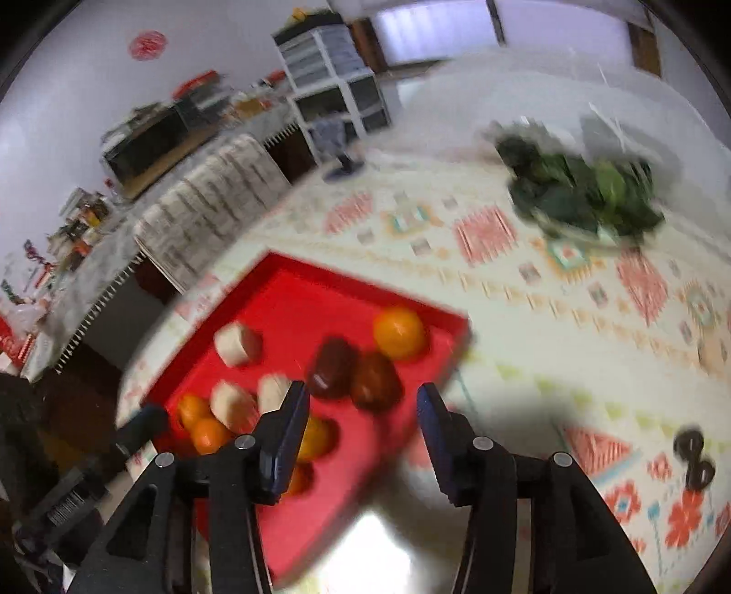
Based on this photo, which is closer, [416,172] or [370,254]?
[370,254]

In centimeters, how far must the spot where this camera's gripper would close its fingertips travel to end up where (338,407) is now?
7.3

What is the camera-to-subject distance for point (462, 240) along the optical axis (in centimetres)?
26.2

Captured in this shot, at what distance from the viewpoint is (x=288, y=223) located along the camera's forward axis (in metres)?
0.40

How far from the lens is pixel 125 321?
1172mm

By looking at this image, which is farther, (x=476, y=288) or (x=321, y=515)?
(x=476, y=288)

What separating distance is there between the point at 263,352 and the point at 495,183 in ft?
1.12

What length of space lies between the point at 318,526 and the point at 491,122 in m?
0.59

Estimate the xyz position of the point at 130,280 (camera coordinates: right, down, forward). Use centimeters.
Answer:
(-126.5, -19.0, 114.3)

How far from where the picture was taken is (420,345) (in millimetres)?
183

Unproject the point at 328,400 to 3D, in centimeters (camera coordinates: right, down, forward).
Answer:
(-2.3, 6.0, 19.2)

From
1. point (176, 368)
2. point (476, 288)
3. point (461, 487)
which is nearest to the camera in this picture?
point (461, 487)

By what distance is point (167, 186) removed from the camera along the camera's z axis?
2.833 feet

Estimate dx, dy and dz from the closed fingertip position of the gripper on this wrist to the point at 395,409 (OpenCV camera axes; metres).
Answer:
(0.022, 0.027, 0.052)

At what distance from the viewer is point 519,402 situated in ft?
0.52

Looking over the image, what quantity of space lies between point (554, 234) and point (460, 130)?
0.24 meters

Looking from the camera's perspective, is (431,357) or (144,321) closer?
(431,357)

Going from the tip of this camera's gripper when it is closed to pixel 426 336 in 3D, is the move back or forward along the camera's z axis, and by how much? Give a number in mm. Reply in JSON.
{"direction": "forward", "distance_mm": 58}

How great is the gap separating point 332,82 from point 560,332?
1386 mm

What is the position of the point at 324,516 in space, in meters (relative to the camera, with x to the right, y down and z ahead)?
(-0.024, 0.130, 0.147)

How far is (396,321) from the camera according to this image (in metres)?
0.18

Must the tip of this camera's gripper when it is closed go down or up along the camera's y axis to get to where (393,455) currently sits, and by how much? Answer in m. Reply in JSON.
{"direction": "down", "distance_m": 0.047}

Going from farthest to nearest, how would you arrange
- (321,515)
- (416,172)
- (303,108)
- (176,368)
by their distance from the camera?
(303,108) > (416,172) > (176,368) > (321,515)

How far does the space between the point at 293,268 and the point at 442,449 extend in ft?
0.81

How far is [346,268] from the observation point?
11.32 inches

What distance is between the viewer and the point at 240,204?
59.6cm

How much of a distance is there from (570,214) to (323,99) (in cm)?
138.2
